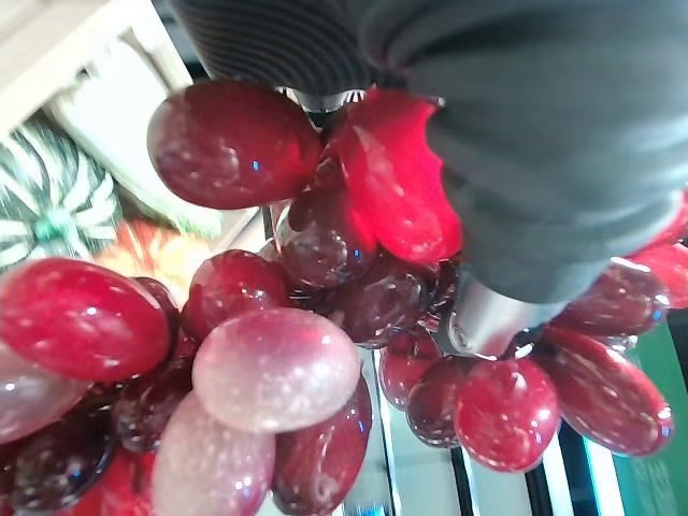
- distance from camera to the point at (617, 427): 8 cm
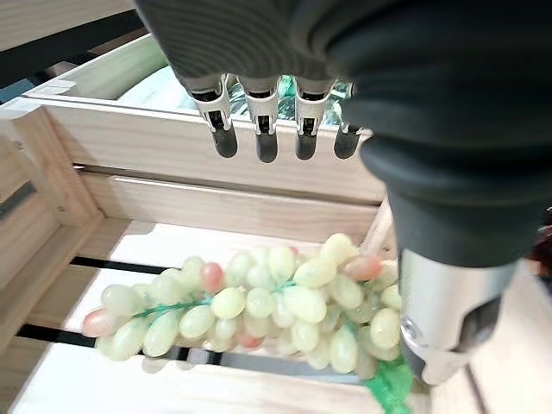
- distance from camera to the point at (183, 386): 20 cm
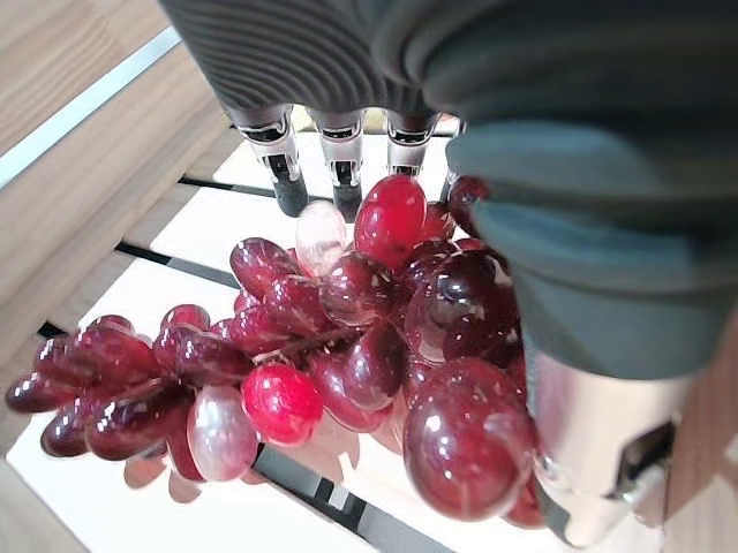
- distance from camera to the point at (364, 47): 6 cm
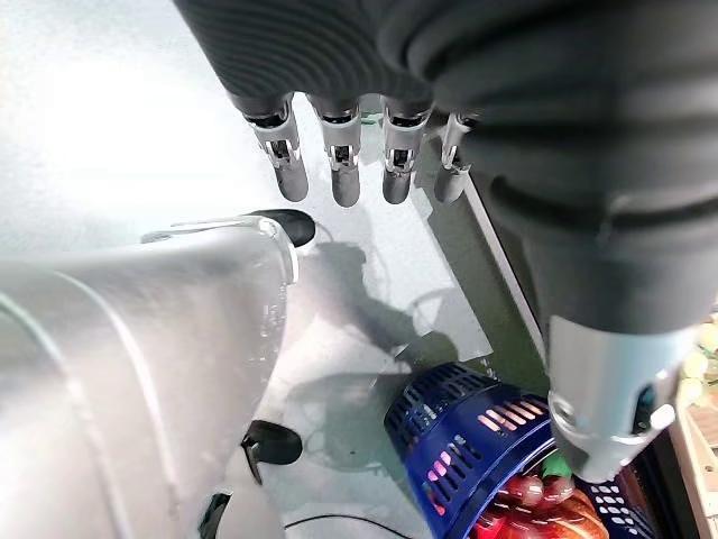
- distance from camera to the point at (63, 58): 51 cm
